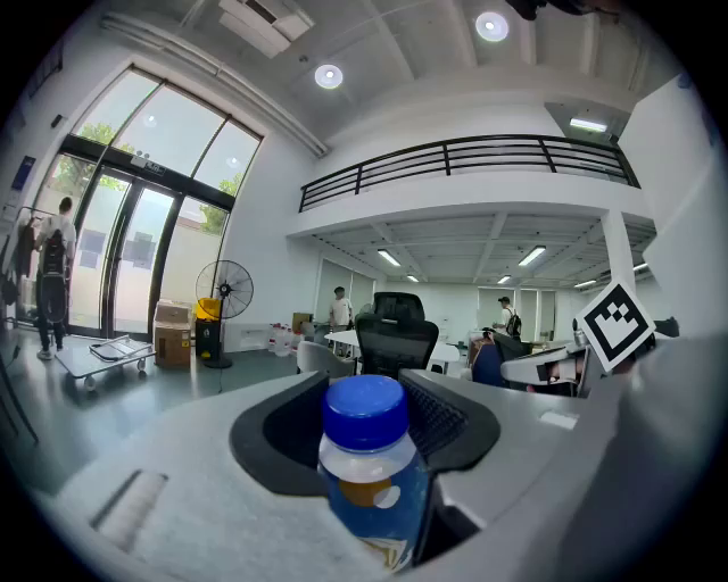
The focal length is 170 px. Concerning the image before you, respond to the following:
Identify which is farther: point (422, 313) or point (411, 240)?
point (411, 240)

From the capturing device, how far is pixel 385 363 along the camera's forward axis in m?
1.067

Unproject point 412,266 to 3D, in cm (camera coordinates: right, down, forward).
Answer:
(159.5, -71.8, 539.5)

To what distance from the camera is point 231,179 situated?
8.210ft

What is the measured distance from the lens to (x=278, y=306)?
11.147ft

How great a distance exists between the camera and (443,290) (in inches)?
236.90

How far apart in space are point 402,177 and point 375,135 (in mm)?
1550

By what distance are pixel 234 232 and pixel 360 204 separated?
7.393 feet

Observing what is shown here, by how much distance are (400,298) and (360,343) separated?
42.1 centimetres

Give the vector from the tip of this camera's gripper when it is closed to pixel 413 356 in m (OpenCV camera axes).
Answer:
(0.292, 0.348, 0.849)

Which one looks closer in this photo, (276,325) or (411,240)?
(276,325)

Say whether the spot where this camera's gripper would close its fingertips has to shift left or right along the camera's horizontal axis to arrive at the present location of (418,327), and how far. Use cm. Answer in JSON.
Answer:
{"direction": "right", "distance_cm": 29.7}

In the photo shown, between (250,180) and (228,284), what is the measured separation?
7.171 feet

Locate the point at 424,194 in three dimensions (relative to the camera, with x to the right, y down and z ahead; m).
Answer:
(0.812, -1.233, 2.021)

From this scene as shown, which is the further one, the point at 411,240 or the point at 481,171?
the point at 411,240

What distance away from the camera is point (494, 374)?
3.687 ft

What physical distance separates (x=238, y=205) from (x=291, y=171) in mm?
1619

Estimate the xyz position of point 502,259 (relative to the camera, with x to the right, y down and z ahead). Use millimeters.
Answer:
(3777, -789, 3889)

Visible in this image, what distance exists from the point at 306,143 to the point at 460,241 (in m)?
4.304

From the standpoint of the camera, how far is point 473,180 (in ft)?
5.540

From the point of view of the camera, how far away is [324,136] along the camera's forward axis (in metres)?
3.344

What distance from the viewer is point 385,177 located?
262.3cm

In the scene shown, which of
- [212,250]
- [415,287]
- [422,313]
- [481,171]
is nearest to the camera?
[422,313]

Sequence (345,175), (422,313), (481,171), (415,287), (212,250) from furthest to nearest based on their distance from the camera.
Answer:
(415,287), (345,175), (212,250), (481,171), (422,313)

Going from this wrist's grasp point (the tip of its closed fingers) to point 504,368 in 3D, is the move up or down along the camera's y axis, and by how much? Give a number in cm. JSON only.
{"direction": "down", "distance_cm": 5.7}

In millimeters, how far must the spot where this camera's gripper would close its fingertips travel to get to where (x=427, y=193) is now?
2442

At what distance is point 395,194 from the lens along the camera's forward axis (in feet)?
7.362
